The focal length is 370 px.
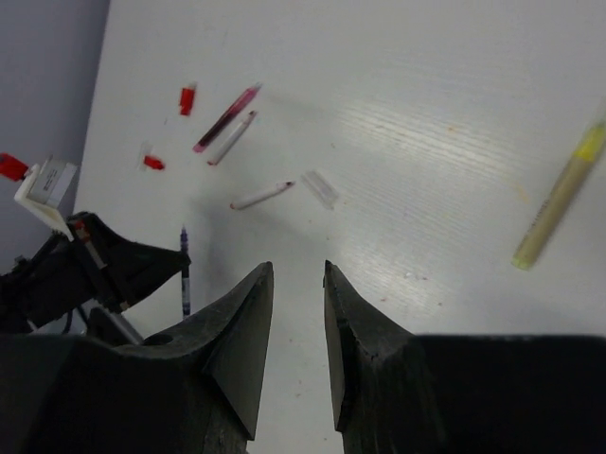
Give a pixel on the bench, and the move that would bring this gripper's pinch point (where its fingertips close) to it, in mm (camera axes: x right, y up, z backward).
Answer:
[425,113], offset (99, 108, -151)

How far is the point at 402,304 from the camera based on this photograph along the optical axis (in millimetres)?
315

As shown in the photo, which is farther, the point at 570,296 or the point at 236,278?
the point at 236,278

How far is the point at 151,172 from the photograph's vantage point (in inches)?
20.75

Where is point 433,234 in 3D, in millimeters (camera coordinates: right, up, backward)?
(99, -7, -299)

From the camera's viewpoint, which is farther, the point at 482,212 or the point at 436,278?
the point at 436,278

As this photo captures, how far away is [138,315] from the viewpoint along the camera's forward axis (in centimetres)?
55.7

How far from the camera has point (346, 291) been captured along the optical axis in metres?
0.107

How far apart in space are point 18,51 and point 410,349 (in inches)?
29.62

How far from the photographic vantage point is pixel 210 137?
44.7 centimetres

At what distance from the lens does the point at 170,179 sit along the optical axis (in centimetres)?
50.1

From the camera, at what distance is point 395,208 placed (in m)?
0.317

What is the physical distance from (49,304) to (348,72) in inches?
13.40

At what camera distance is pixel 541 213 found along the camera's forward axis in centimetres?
25.1

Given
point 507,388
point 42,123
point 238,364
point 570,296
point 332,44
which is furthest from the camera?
point 42,123

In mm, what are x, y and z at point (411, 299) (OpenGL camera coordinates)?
(84, -62, -310)

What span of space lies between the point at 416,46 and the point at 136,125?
42.2 cm

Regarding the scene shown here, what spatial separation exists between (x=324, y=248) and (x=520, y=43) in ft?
0.740
